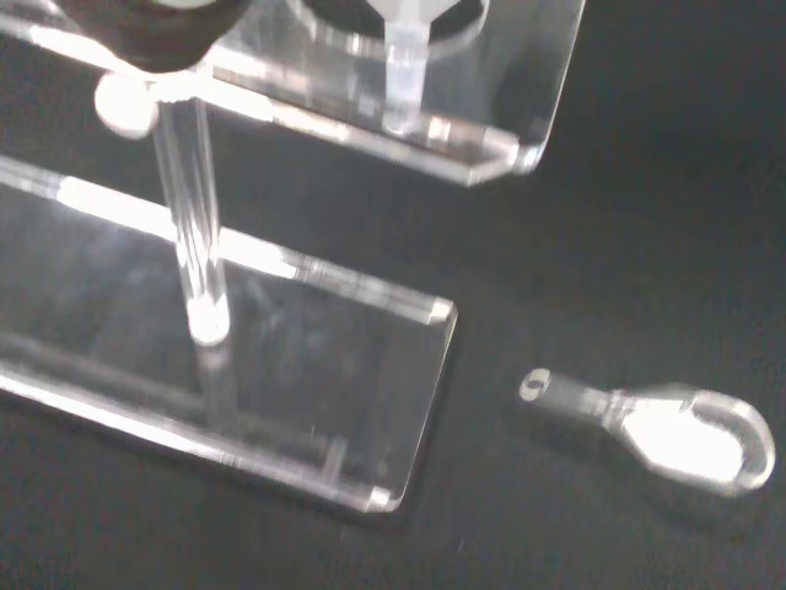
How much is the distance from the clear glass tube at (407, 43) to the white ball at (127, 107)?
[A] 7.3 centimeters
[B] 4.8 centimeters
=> A
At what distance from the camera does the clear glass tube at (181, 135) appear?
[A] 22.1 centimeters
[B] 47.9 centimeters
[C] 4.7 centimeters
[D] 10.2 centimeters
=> A
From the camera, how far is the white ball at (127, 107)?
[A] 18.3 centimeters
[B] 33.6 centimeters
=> A
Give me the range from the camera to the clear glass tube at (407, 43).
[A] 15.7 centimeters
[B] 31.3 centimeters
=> A
